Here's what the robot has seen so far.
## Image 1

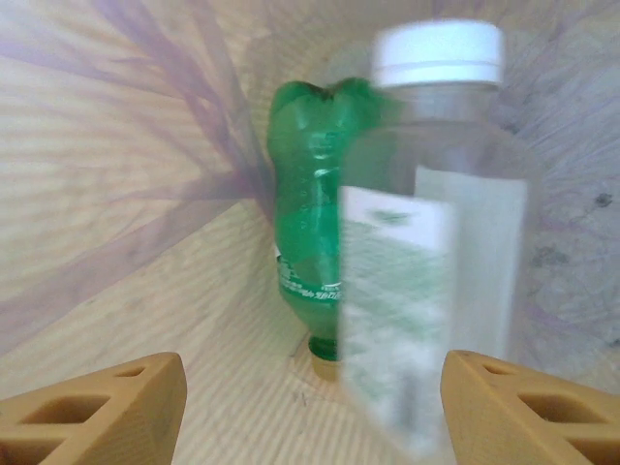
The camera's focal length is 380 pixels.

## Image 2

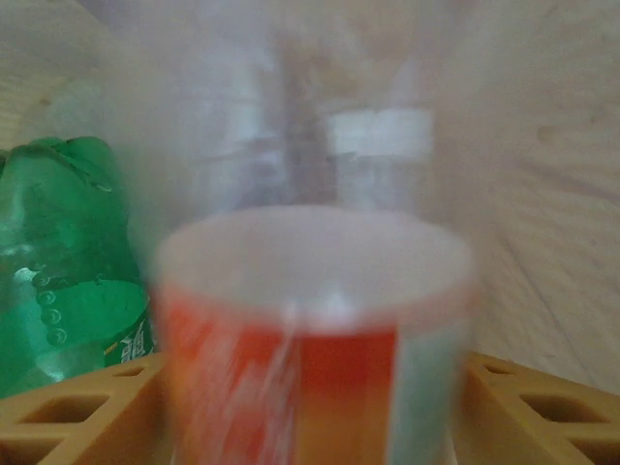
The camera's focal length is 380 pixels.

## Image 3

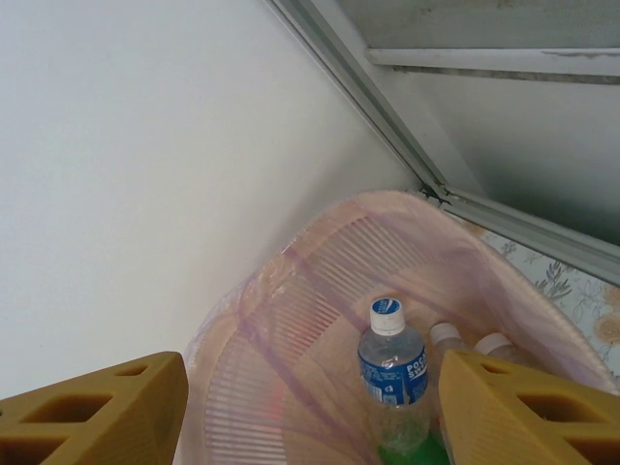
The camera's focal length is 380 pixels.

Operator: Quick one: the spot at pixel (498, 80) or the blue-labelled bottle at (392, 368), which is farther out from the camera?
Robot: The spot at pixel (498, 80)
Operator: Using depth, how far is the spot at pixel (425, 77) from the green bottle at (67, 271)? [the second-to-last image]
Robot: Approximately 169mm
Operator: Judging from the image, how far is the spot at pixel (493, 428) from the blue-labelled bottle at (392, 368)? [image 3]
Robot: Approximately 285mm
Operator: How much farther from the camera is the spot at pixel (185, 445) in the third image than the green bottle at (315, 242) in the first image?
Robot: 91mm
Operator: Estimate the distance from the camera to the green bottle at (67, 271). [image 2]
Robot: Approximately 134mm
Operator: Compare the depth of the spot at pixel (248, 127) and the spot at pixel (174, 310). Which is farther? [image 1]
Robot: The spot at pixel (248, 127)
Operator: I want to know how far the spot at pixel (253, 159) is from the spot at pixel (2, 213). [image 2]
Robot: Approximately 95mm
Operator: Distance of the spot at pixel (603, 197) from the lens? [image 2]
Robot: Approximately 196mm
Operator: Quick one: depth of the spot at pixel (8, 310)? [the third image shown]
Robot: Approximately 458mm
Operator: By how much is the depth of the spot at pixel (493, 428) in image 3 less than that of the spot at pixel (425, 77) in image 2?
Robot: 108mm
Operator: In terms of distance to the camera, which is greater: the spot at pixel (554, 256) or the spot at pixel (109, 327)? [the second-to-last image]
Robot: The spot at pixel (554, 256)
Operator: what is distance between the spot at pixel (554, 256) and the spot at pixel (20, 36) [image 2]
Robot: Approximately 275mm
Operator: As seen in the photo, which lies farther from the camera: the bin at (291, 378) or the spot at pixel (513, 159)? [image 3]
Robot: The spot at pixel (513, 159)
